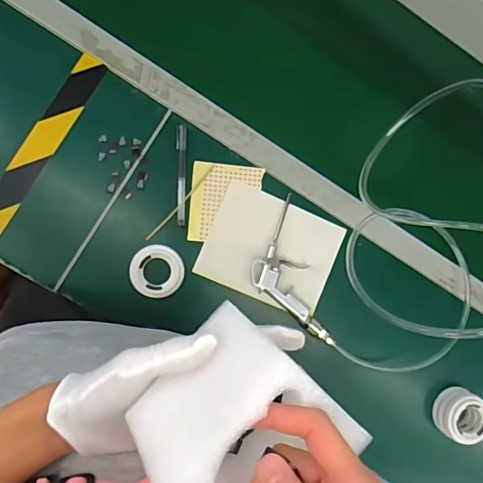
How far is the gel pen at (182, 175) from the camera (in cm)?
64.8
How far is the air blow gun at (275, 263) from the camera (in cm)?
66.4
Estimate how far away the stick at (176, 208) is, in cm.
65.4
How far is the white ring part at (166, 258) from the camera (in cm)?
64.0
